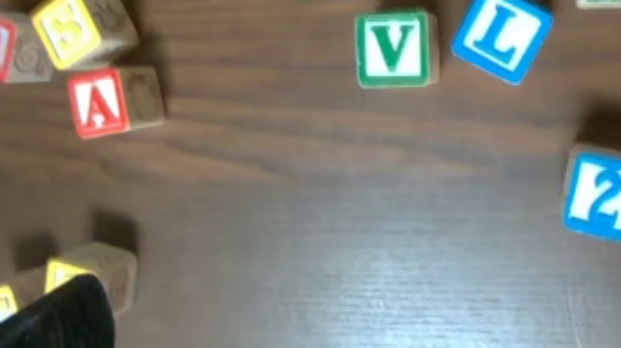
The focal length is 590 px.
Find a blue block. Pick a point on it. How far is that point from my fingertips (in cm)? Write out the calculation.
Where the fingertips would meet: at (376, 311), depth ≈ 9.5 cm
Blue block: at (505, 26), depth ≈ 22.8 cm
Forward = object depth - fingertip depth = 22.8 - 9.5 = 13.3 cm
Right of the fingertips ≈ 5.0 cm
Down from the fingertips ≈ -6.1 cm
Total distance = √(forward² + right² + down²) = √(13.3² + 5.0² + (-6.1)²) = 15.5 cm
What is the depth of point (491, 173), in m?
0.263
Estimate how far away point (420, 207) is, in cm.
27.2
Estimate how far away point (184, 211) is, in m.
0.303
